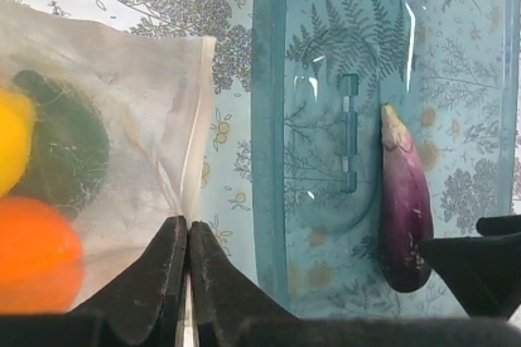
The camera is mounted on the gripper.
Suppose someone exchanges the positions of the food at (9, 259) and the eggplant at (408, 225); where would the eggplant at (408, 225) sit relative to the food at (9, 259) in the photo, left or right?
left
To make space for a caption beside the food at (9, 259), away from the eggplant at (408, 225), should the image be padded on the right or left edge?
left
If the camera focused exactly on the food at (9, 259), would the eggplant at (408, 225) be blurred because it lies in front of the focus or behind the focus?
behind the focus
